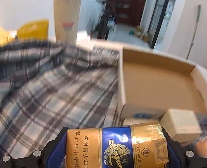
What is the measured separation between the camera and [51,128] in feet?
0.523

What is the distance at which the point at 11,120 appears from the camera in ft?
0.485

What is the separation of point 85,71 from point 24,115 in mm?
159

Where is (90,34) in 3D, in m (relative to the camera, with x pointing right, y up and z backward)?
(-0.282, 1.048, -2.407)

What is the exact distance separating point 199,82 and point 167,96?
138 millimetres

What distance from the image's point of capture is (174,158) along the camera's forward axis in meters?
0.060

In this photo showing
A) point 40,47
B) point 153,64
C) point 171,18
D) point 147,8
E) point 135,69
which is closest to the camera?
point 40,47

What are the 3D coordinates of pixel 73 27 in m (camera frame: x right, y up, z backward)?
(-0.091, 0.172, -0.334)

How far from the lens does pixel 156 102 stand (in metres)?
0.218

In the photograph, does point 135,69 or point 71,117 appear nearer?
point 71,117

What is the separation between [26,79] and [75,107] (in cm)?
13.1

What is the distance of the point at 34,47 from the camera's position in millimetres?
242

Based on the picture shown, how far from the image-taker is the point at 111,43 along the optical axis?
0.431 metres

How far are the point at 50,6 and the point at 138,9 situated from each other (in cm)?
337.5

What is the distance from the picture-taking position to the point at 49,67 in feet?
0.809

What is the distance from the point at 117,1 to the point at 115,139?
413.8 centimetres

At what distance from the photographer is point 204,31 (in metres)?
1.047

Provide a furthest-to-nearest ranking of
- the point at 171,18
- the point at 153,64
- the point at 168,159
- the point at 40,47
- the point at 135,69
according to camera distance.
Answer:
the point at 171,18 > the point at 153,64 > the point at 135,69 > the point at 40,47 > the point at 168,159

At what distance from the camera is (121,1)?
10.489 feet

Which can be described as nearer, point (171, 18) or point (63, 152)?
point (63, 152)

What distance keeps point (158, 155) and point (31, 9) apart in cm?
94.6

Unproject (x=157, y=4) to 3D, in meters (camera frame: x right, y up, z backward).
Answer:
(1.182, 1.891, -2.158)

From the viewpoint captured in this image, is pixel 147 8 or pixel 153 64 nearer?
pixel 153 64
